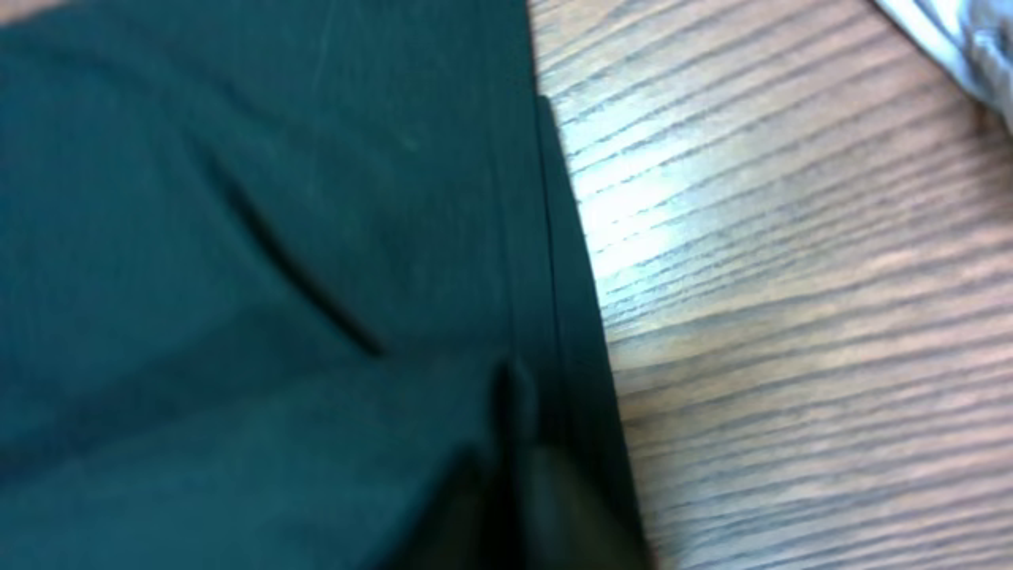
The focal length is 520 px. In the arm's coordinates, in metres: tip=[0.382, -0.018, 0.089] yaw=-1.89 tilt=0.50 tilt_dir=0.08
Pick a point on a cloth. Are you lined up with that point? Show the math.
Cloth: at (961, 29)
Where the gripper would land: (556, 388)
Gap right in the image ~ 0.121 m
Gap up in the image ~ 0.114 m
Image right, in the arm's axes = (cos(yaw), sin(yaw)) = (cos(-1.89), sin(-1.89)) = (-0.314, -0.949)
Image up, in the arm's axes = (-sin(yaw), cos(yaw)) = (0.949, -0.314)
Move = gap right * image right + gap up * image up = 0.121 * (-0.314, -0.949) + 0.114 * (0.949, -0.314) = (0.070, -0.151) m
Goal = tip + move = (0.382, -0.018) + (0.070, -0.151) = (0.452, -0.169) m
Length of the move = sqrt(0.070**2 + (-0.151)**2) = 0.166 m
Lined up (within 0.02 m)? 0.166 >= 0.02, so no
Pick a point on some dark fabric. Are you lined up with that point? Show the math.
Dark fabric: at (307, 395)
Where the gripper would land: (556, 388)
Gap right in the image ~ -0.098 m
Gap up in the image ~ -0.006 m
Image right, in the arm's axes = (cos(yaw), sin(yaw)) = (cos(-1.89), sin(-1.89)) = (-0.314, -0.949)
Image up, in the arm's axes = (-sin(yaw), cos(yaw)) = (0.949, -0.314)
Move = gap right * image right + gap up * image up = -0.098 * (-0.314, -0.949) + (-0.006) * (0.949, -0.314) = (0.025, 0.095) m
Goal = tip + move = (0.382, -0.018) + (0.025, 0.095) = (0.407, 0.077) m
Length of the move = sqrt(0.025**2 + 0.095**2) = 0.098 m
Lined up (within 0.02 m)? 0.098 >= 0.02, so no
